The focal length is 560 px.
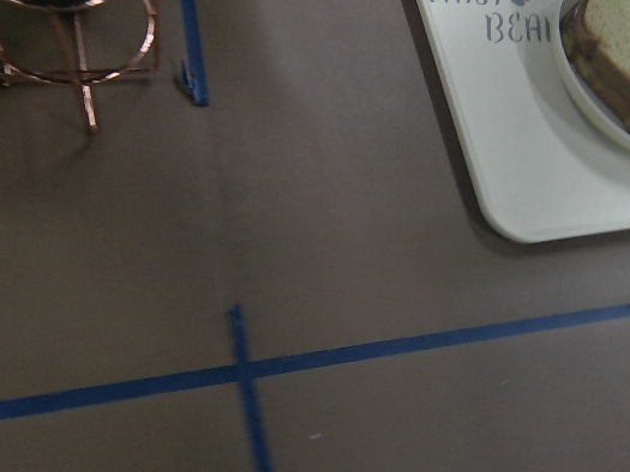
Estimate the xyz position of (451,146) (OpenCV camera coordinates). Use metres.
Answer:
(0.103, -0.067, 0.418)

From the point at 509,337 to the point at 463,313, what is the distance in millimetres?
37

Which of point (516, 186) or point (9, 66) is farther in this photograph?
point (516, 186)

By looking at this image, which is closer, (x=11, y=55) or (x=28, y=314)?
(x=28, y=314)

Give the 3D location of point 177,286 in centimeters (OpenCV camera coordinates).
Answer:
(-8.1, 3.0, 33.3)

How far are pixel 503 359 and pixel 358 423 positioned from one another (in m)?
0.112

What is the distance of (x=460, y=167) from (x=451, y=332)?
126 millimetres

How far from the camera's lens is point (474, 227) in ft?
1.315

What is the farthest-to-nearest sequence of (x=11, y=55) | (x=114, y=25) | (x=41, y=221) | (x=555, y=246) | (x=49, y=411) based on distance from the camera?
(x=555, y=246), (x=114, y=25), (x=11, y=55), (x=41, y=221), (x=49, y=411)

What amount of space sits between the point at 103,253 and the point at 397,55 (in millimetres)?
262

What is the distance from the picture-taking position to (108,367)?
0.310 metres

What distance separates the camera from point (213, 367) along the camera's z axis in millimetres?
323

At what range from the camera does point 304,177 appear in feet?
1.241

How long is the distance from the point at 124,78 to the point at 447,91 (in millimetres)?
229

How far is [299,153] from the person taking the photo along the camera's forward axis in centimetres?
38.3

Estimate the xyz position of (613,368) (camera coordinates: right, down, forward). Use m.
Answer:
(0.215, 0.095, 0.392)

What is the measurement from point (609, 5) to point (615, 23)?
0.017m

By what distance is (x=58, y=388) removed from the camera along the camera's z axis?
11.82 inches

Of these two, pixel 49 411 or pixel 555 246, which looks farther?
pixel 555 246

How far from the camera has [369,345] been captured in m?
0.352

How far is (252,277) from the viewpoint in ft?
1.136

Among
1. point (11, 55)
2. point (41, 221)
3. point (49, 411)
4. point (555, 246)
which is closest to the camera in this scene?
point (49, 411)

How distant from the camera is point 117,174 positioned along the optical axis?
0.346 metres
